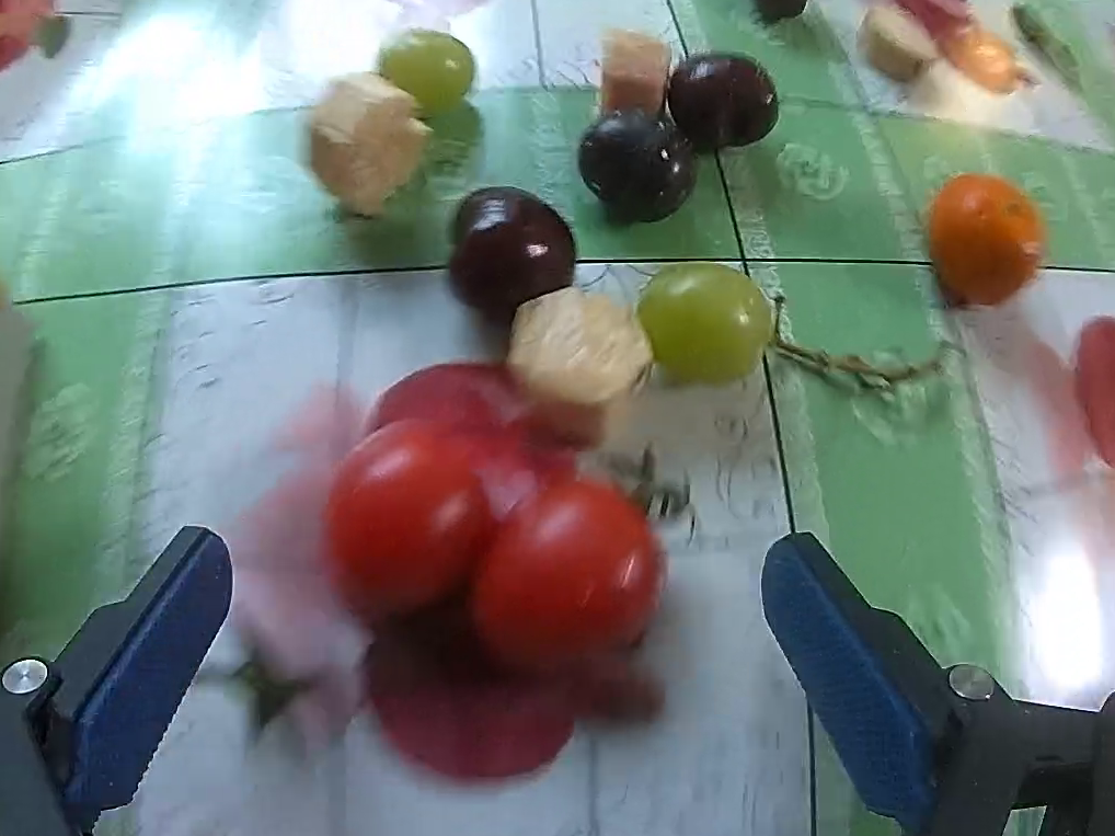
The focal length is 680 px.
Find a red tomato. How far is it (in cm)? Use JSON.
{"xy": [573, 572], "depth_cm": 10.0}
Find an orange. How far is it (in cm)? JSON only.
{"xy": [987, 230], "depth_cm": 13.4}
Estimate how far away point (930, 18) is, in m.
0.213
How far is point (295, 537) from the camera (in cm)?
13.0
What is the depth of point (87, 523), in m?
0.131
